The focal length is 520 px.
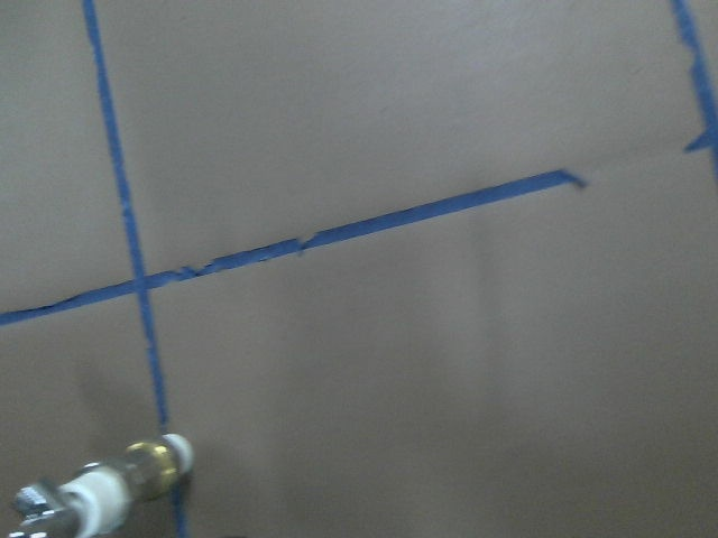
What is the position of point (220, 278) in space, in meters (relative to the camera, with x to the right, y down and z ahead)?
(-0.102, 0.008, 0.377)

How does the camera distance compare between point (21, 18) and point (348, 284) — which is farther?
point (21, 18)

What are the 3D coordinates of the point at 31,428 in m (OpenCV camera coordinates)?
(-0.256, 0.126, 0.402)

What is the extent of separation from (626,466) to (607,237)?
14.4 centimetres

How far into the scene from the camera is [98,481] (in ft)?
0.956

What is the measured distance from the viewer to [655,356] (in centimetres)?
32.2

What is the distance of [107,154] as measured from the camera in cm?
39.7

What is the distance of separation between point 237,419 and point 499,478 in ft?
0.604

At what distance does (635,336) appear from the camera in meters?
0.324

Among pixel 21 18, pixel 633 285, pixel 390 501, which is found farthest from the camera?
pixel 21 18

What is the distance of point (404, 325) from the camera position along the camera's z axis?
35.1 centimetres

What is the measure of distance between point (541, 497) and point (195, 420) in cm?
24.2

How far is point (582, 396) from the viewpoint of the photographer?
329 mm

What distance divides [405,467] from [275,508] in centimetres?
9.8

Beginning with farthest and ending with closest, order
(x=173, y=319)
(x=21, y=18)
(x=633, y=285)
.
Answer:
(x=21, y=18) → (x=173, y=319) → (x=633, y=285)

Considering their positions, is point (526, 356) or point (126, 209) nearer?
point (526, 356)

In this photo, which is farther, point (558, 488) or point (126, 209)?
point (126, 209)

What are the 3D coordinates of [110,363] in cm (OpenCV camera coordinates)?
(-18.9, 7.3, 39.1)

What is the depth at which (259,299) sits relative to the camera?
0.371 metres

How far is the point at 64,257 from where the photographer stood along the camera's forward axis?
0.401 m

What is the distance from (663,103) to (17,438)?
0.523 metres

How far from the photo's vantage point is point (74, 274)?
39.9 centimetres

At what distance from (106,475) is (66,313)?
0.156 meters
